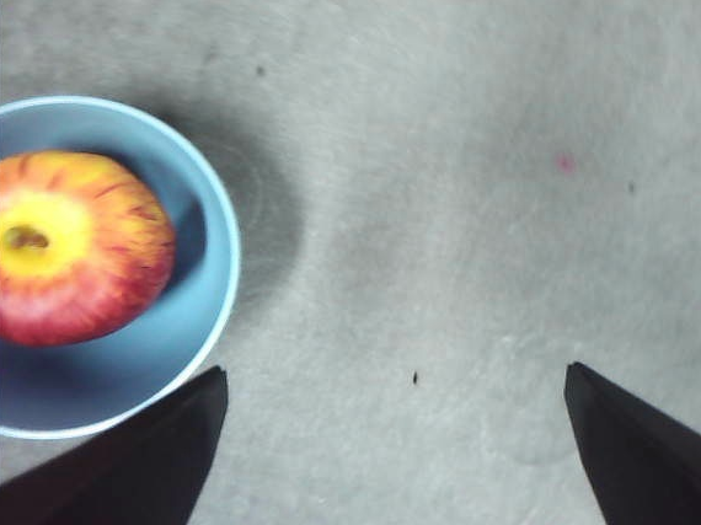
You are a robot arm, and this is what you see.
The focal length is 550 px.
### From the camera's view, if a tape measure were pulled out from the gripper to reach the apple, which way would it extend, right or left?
Left.

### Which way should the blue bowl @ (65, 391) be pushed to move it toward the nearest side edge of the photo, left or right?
Left.

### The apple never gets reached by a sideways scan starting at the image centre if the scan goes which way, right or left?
Right.

